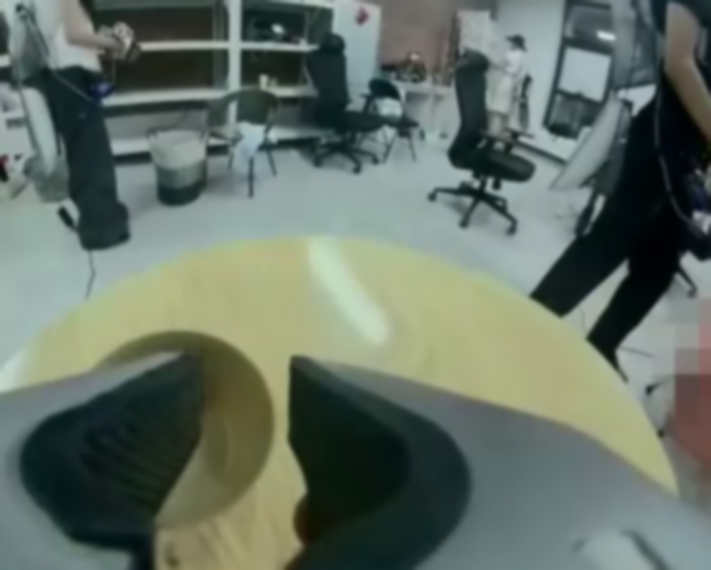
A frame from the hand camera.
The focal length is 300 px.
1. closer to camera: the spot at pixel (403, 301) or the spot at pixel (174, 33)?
the spot at pixel (403, 301)
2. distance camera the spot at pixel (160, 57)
approximately 180.7 cm
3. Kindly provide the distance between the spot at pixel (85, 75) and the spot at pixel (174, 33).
approximately 178.0 cm
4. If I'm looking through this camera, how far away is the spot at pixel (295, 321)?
approximately 29.6 cm
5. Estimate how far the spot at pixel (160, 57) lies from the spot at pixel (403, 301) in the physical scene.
approximately 303.8 cm
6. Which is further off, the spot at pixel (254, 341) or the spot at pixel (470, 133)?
the spot at pixel (470, 133)
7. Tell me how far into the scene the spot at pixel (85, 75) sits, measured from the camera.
approximately 70.5 cm
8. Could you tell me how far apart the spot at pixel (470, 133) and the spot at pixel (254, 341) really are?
approximately 218.8 cm
